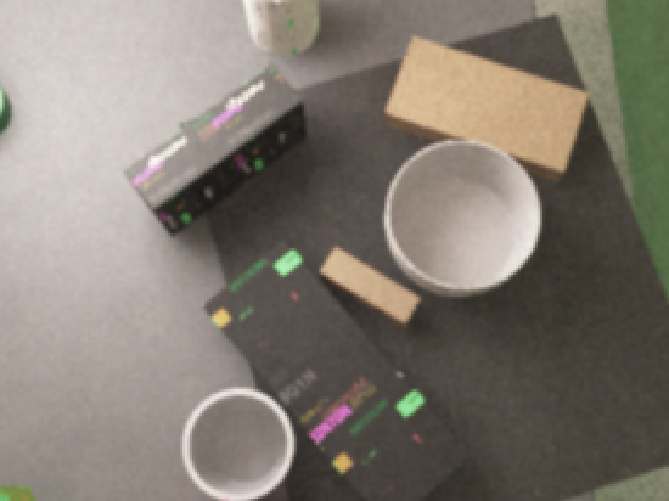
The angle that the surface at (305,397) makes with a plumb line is 90°.
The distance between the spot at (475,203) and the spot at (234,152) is 23.2 cm.
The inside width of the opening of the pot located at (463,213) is 12.7 cm.
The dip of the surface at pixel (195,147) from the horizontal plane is 0°.
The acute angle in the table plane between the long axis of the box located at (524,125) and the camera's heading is 69°.
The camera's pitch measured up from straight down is 13°.
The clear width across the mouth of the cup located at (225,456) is 8.0 cm.
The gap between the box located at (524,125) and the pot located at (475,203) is 1.8 cm.
